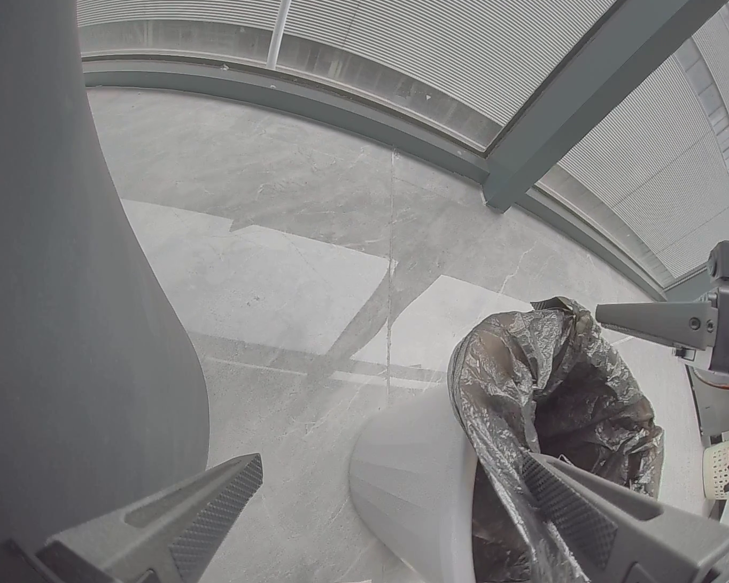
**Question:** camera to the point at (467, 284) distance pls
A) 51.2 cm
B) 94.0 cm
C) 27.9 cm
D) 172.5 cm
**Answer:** A)

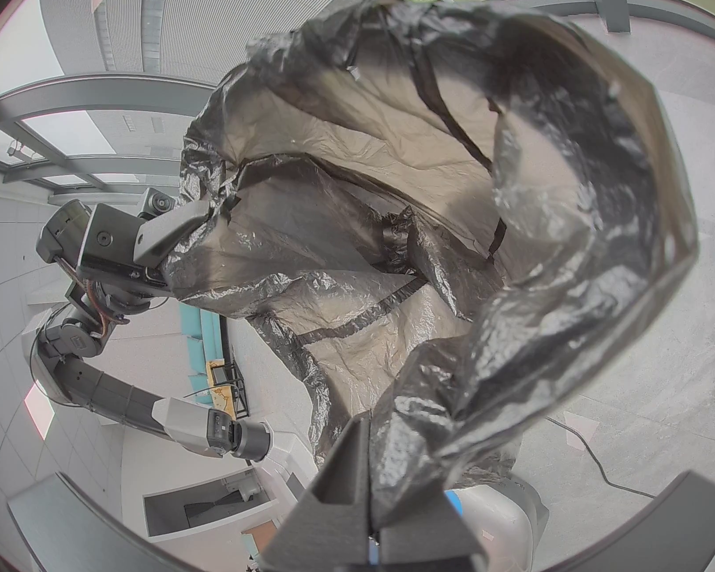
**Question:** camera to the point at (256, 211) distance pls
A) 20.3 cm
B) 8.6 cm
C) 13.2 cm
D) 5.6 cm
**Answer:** C)

